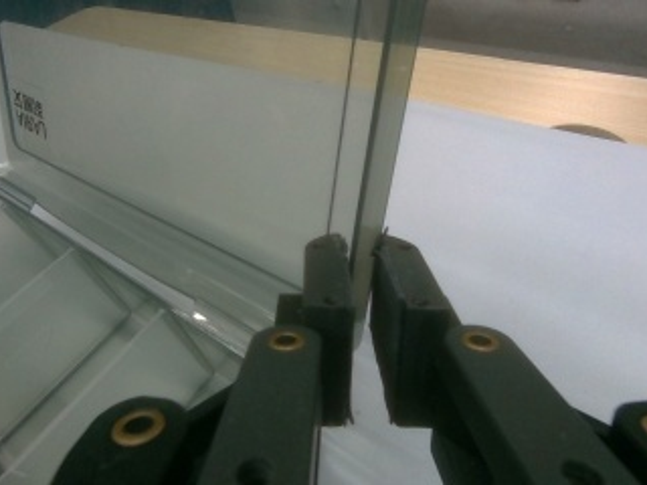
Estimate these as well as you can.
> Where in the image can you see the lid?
(x=172, y=160)
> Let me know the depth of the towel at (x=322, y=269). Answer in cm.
I'd need a view that shows the towel, and this one doesn't.
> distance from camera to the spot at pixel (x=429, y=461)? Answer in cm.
12.9 cm
